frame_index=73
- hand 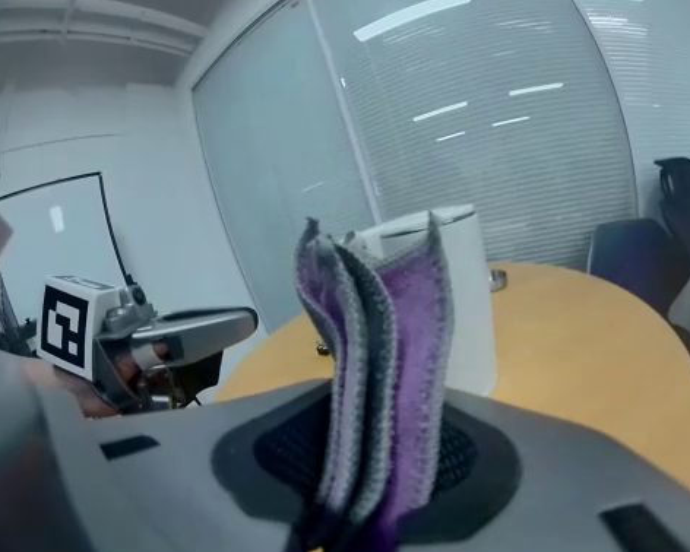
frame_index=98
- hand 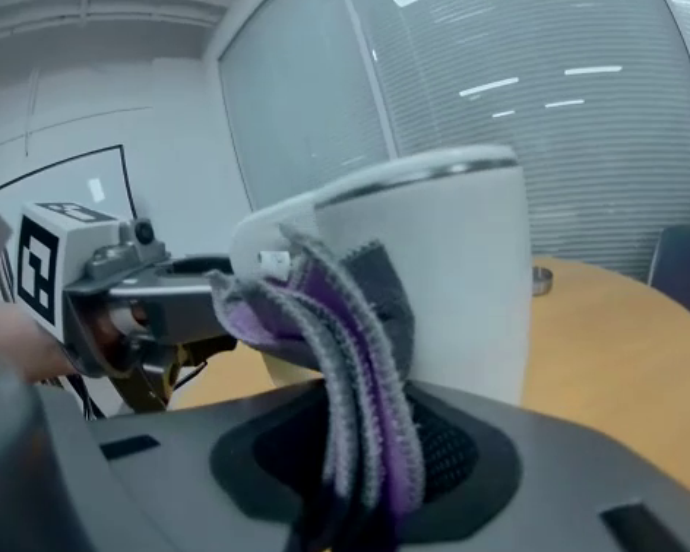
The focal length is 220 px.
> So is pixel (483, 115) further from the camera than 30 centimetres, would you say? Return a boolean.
True
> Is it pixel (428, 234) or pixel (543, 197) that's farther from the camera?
Pixel (543, 197)
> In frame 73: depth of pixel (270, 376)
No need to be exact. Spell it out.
Fifty centimetres
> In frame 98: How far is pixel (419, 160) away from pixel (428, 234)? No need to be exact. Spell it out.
Three centimetres
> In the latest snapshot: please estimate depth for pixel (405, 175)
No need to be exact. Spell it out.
Eight centimetres
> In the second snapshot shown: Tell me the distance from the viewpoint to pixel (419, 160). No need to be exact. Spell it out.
Eight centimetres
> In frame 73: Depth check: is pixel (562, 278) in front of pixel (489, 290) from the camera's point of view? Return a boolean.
False
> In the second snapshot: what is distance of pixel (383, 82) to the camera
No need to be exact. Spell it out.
Sixty-three centimetres
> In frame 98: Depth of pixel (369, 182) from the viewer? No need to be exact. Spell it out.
Eight centimetres
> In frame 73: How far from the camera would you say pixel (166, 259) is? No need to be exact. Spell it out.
One hundred twenty-one centimetres
